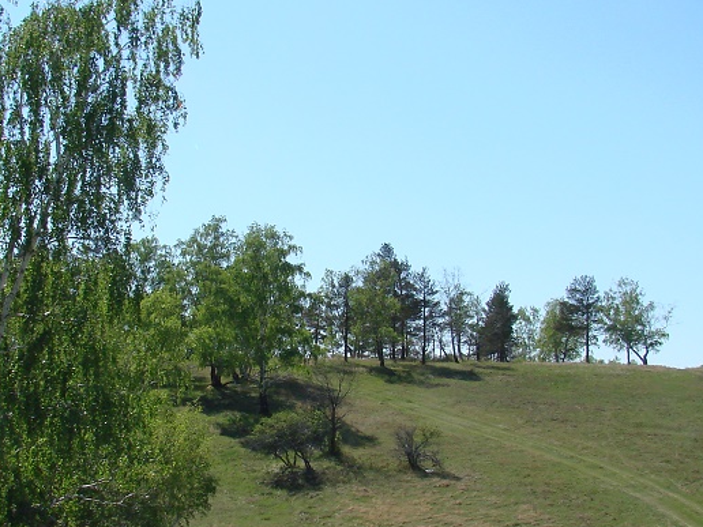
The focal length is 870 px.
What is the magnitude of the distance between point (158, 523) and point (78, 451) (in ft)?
59.6

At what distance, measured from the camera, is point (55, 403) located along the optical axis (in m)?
17.4

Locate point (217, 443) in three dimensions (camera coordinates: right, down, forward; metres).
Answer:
(-9.86, 13.20, 63.02)

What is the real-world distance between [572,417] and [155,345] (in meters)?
56.9

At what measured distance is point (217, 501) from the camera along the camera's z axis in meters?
51.6

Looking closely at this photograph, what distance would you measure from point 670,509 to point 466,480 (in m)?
12.0

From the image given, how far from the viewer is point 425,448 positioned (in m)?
60.9

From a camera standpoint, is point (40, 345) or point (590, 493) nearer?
point (40, 345)

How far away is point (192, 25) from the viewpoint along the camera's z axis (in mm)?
20765

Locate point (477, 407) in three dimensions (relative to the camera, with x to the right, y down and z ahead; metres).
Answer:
(11.06, 12.85, 77.96)

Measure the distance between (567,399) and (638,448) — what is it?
1739 centimetres

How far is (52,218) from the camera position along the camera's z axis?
18.1 metres

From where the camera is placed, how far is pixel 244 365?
72.9m

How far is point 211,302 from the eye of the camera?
234 feet

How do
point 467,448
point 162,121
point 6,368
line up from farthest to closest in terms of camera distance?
point 467,448
point 162,121
point 6,368

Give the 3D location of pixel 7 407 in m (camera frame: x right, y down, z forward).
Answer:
(-6.82, 2.87, 16.78)

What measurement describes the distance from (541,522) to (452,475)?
10.1 metres

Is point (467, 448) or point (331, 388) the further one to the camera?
point (331, 388)

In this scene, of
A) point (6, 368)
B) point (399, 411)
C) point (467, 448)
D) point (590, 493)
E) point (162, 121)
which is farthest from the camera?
point (399, 411)

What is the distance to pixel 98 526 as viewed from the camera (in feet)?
107

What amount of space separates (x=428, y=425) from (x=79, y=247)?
5329 cm

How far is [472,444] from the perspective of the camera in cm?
6402

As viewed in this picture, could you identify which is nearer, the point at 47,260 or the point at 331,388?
the point at 47,260
